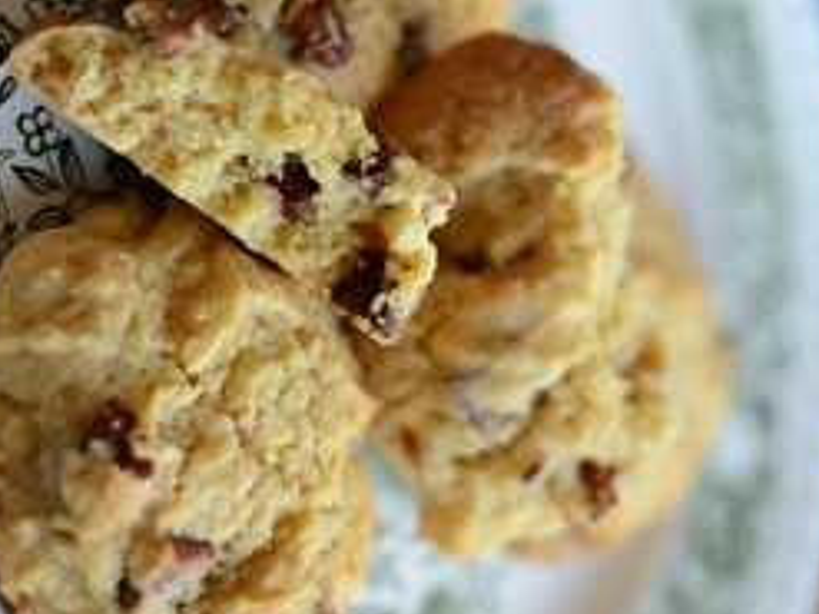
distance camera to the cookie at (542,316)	13.4 in
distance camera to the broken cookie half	12.2 in
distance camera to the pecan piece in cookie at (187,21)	12.4 in
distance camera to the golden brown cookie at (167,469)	12.2 in
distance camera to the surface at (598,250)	13.6 in
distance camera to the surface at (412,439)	13.9 in
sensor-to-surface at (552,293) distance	13.4 in
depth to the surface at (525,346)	13.5 in
